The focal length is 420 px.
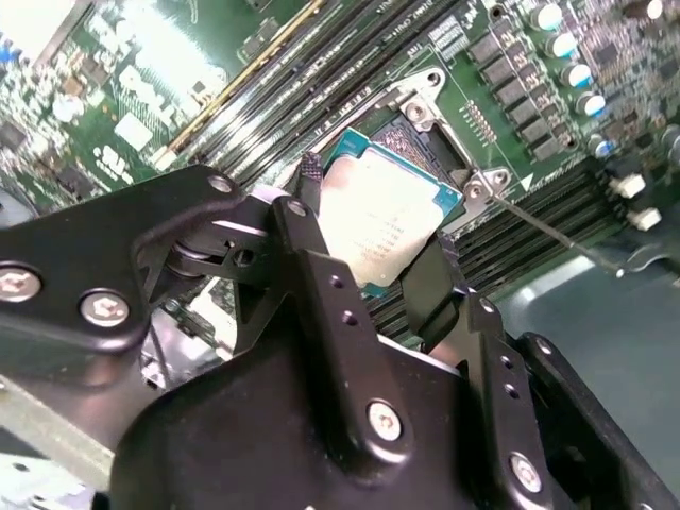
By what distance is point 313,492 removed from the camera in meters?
0.055

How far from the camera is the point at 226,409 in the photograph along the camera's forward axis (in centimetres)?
5.9

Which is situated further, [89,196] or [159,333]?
[159,333]

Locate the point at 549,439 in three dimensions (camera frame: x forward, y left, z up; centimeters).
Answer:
(9.9, -5.0, -4.4)

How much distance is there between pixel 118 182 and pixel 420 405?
184 mm

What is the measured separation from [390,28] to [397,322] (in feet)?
0.485

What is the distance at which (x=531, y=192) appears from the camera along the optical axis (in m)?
0.197

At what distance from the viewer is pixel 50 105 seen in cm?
18.3

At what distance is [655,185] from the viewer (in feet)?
0.635

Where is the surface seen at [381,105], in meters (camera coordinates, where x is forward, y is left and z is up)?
(0.178, -0.018, 0.062)

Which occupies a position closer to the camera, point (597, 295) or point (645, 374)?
point (645, 374)

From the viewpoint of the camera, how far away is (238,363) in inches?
2.66

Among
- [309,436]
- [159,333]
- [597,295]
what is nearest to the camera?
[309,436]

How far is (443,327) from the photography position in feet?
0.402

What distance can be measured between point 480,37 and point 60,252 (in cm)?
16.1

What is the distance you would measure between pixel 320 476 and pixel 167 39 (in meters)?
0.174

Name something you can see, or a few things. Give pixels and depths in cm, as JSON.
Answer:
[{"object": "cpu", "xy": [395, 203], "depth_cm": 14.2}]

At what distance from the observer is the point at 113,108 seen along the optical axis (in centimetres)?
18.3
